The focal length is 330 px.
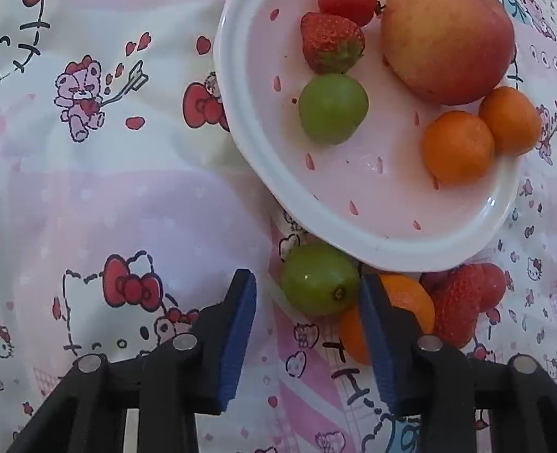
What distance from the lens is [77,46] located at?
0.396 feet

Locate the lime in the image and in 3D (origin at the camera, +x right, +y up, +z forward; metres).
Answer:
[320,279], at (0.016, -0.020, 0.121)

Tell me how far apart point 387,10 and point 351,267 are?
0.14 meters

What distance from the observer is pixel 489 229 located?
155mm

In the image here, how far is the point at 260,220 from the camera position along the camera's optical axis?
13.5 centimetres

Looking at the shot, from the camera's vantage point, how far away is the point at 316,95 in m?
0.13

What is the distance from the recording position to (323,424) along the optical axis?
12.9cm

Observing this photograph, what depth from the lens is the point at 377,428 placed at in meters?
0.13

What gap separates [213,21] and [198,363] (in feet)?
0.47

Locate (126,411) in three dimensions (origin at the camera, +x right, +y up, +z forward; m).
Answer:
(-0.042, -0.051, 0.072)

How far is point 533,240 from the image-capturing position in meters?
0.19

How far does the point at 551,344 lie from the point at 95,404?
10.92 inches

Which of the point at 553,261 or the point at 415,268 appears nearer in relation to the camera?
the point at 415,268

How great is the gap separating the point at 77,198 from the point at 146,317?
52mm

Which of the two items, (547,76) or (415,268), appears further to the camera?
(547,76)

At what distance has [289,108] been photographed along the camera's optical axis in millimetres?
151

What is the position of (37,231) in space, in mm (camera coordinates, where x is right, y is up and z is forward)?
(-95, -4, 103)

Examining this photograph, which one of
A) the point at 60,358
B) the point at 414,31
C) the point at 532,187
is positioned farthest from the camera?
the point at 532,187
